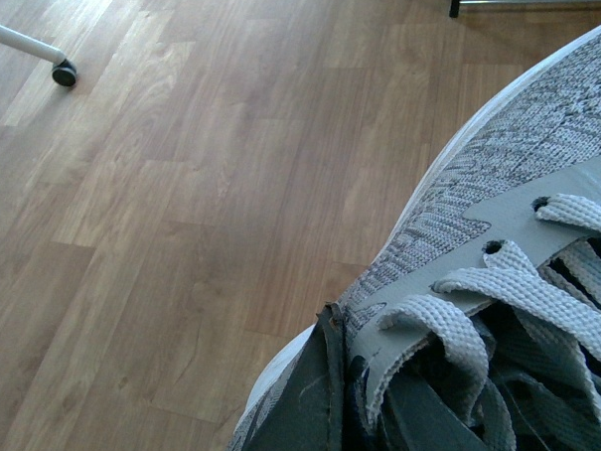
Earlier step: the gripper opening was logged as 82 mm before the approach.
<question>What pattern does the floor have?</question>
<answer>The floor has a brown wood-grain plank pattern.</answer>
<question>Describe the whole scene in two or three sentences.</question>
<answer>A grey knit shoe with pale laces fills the right side of the view, with dark gripper fingers at the bottom edge in front of it. Behind it is a brown wood-look floor. A white leg ending in a dark caster shows at the upper left, and part of a metal frame shows at the upper right.</answer>
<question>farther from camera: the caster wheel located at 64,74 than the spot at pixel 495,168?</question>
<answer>yes</answer>
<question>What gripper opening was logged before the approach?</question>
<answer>The logged gripper opening was 82 mm.</answer>
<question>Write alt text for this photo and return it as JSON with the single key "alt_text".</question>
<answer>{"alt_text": "Close view of a grey laced shoe above a brown wood-look floor, with a white caster leg in the background"}</answer>
